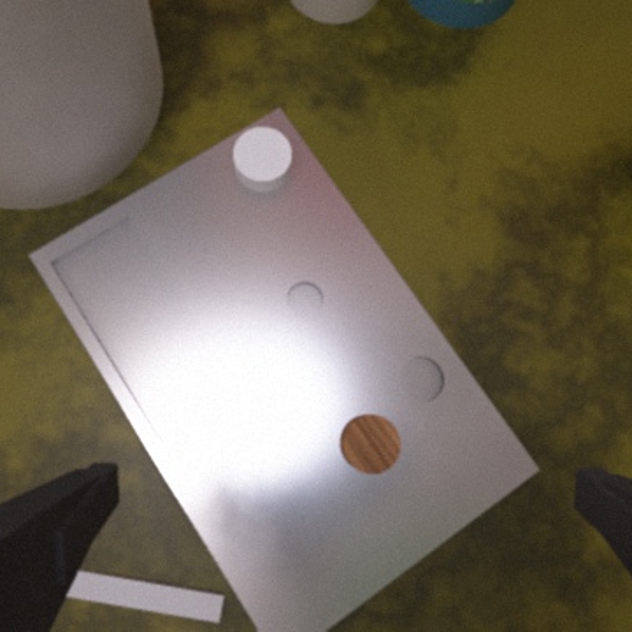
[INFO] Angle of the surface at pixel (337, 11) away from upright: 0°
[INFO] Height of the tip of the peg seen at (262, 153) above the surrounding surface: 0.4 inches
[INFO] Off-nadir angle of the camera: 11°
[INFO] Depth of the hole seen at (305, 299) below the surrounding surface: 0.2 inches
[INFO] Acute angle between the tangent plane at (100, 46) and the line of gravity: 3°
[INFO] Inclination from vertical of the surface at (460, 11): 0°
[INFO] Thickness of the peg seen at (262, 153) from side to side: 0.9 inches
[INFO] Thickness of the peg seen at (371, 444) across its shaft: 0.8 inches
